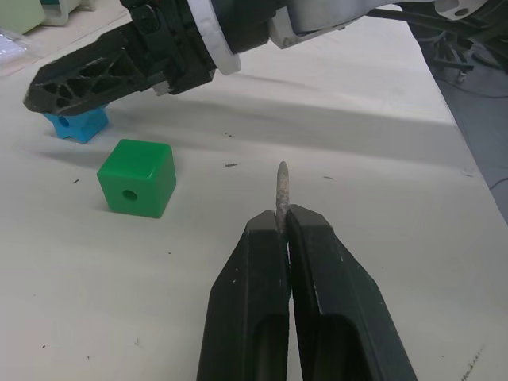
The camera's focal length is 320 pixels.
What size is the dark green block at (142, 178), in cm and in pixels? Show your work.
Real span: about 4.2 cm
Edges: (98, 172), (176, 183)
Span in pixels = sqrt((176 - 98)^2 + (183 - 172)^2) = 79 px
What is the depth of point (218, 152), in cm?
21.2
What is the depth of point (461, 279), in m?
0.151
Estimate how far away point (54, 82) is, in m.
0.156
